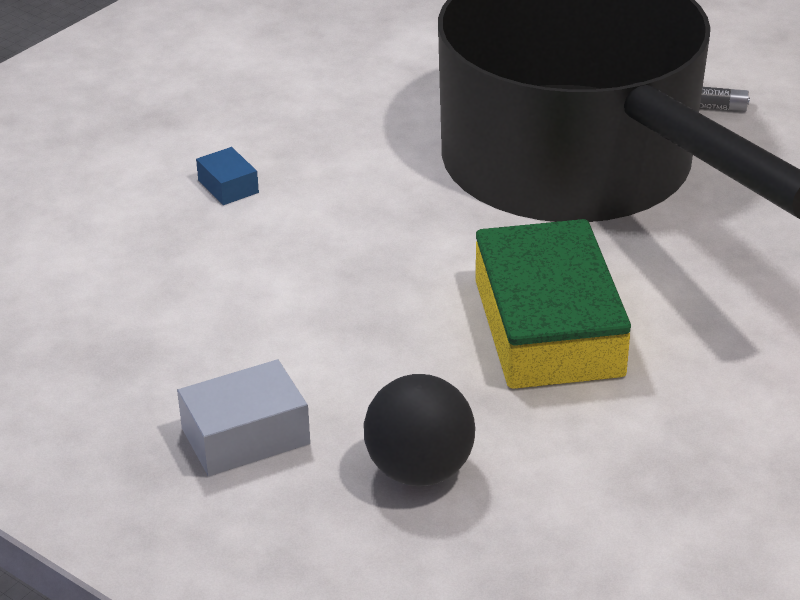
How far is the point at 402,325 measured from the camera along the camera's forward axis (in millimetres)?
963

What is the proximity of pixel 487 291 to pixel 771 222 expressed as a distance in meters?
0.205

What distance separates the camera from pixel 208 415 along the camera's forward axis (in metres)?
0.861

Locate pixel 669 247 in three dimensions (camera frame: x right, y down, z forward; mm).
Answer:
(164, -32, 1020)

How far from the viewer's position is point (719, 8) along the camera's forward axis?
126.2 centimetres

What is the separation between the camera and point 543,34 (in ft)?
3.754

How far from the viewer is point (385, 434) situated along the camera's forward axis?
2.715 ft

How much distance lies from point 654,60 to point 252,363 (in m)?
0.371

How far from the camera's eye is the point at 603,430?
890mm

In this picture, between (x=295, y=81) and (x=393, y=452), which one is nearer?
(x=393, y=452)

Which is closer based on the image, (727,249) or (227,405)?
(227,405)

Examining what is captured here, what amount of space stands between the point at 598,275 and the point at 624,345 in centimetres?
4.9

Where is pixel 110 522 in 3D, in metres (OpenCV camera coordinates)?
(-0.145, 0.112, 0.841)

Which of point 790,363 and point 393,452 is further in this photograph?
point 790,363

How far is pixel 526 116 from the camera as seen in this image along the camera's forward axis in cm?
100.1

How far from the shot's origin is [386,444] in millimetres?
828

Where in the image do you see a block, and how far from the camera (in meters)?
(244, 417), 0.860 meters

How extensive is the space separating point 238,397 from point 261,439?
0.083 ft
